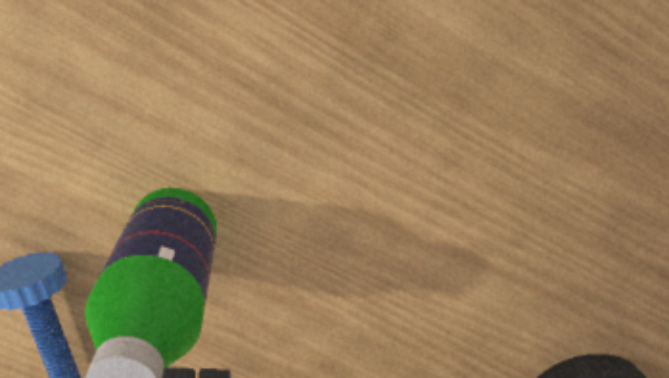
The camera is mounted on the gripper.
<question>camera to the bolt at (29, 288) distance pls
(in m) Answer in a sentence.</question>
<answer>The image puts the bolt at (29, 288) at a depth of 0.274 meters.</answer>
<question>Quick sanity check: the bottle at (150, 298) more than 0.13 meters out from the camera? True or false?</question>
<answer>true</answer>
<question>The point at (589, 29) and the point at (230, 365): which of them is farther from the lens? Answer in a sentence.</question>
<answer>Out of the point at (589, 29) and the point at (230, 365), the one further from the camera is the point at (230, 365).</answer>
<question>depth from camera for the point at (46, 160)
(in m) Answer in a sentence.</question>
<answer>The distance between the lens and the point at (46, 160) is 0.291 meters.</answer>
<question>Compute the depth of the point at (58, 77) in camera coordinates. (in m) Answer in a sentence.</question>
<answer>The point at (58, 77) is at a depth of 0.275 meters.</answer>
